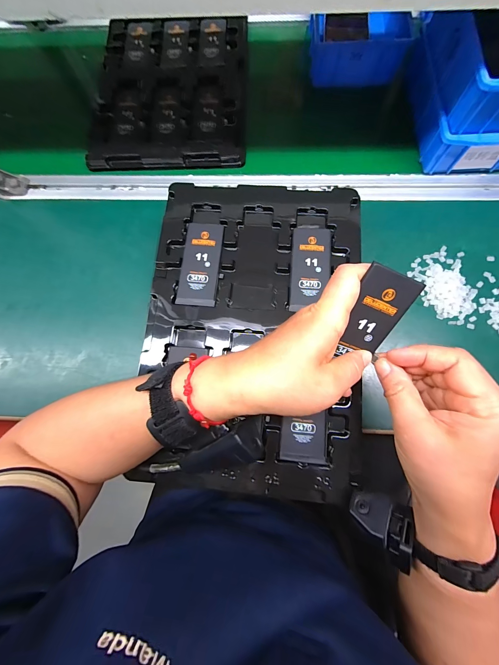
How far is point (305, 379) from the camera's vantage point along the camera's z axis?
174mm

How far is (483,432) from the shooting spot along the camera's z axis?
0.553 feet

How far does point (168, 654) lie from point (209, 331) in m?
0.224

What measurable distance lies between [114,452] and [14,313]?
26.9 centimetres

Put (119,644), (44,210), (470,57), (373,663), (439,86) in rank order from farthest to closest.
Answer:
1. (44,210)
2. (439,86)
3. (470,57)
4. (373,663)
5. (119,644)

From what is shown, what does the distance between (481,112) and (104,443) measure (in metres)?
0.486

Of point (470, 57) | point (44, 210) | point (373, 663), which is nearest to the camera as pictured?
point (373, 663)

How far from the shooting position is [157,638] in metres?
0.161

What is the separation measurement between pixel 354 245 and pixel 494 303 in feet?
0.635

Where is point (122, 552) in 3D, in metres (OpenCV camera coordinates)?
(-0.092, 0.159, 0.212)

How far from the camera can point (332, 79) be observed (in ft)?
1.332

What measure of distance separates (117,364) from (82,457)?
141 mm

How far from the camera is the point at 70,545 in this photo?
20.5 cm

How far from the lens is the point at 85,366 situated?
35.1cm

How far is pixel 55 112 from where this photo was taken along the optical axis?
499mm

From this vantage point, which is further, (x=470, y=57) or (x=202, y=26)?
(x=202, y=26)

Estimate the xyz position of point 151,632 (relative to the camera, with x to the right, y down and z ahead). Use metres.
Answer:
(-0.053, 0.164, 0.162)

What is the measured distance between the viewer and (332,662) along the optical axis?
0.190 meters

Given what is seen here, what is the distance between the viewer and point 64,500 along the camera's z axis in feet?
0.709

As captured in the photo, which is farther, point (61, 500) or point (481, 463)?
point (61, 500)

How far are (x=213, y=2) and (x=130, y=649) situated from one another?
0.432m

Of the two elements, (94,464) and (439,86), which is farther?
(439,86)

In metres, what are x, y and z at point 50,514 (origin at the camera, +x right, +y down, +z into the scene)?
(-0.136, 0.124, 0.201)
